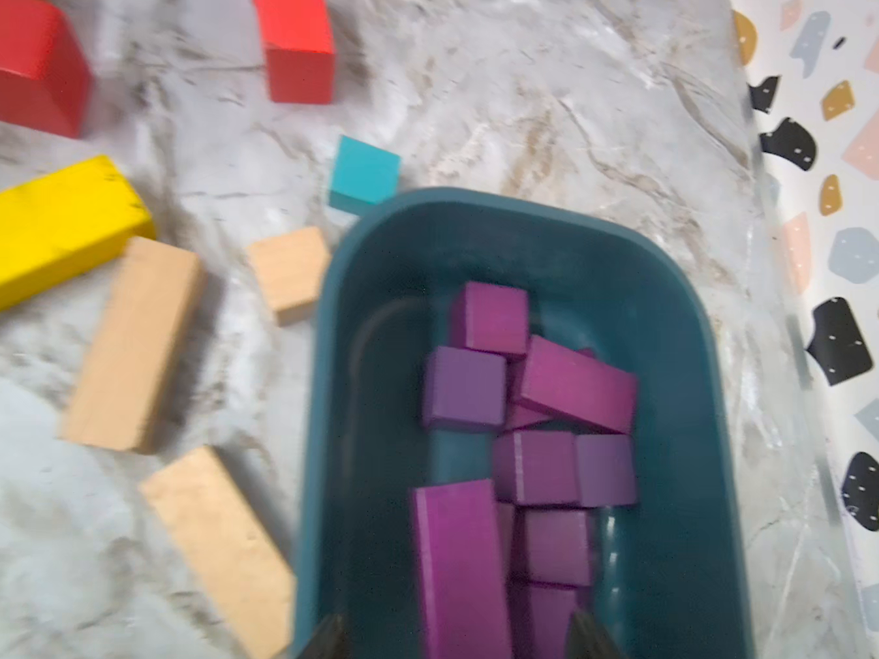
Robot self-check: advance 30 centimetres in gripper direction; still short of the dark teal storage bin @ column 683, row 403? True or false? false
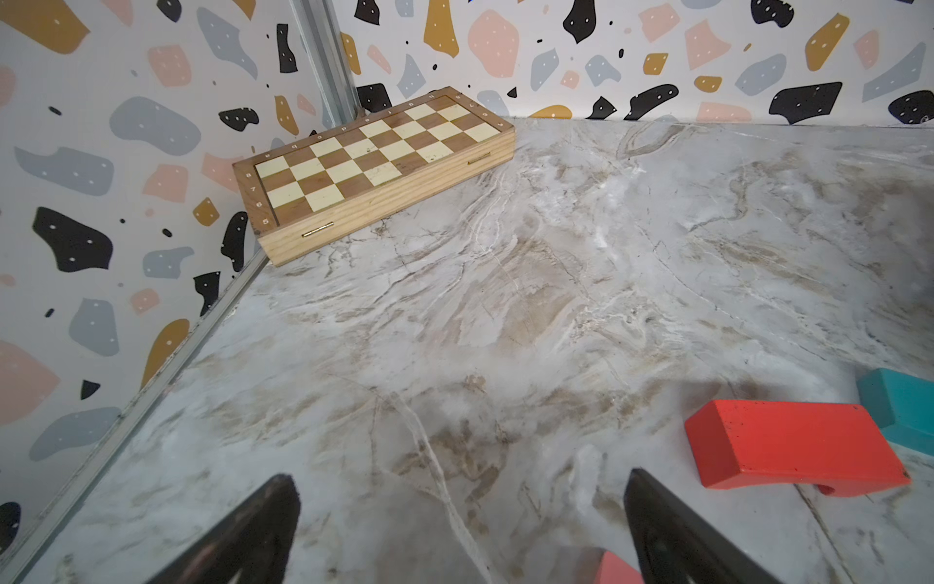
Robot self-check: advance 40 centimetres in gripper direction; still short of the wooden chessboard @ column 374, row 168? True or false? false
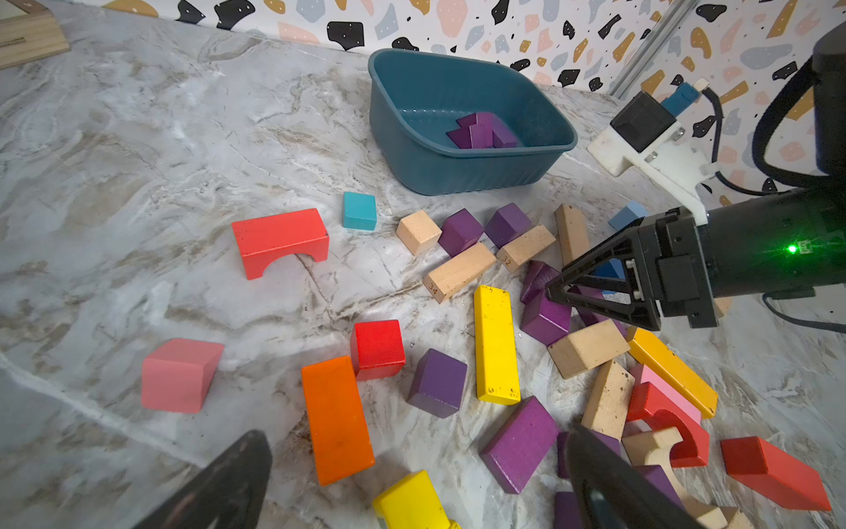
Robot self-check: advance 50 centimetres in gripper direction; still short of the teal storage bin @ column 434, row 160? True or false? false
